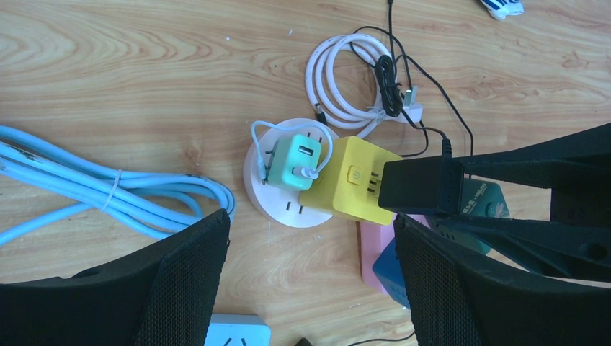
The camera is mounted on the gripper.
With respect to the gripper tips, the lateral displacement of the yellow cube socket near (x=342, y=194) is 0.9 in right.
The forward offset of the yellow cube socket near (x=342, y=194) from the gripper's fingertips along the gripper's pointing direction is 2.3 in.
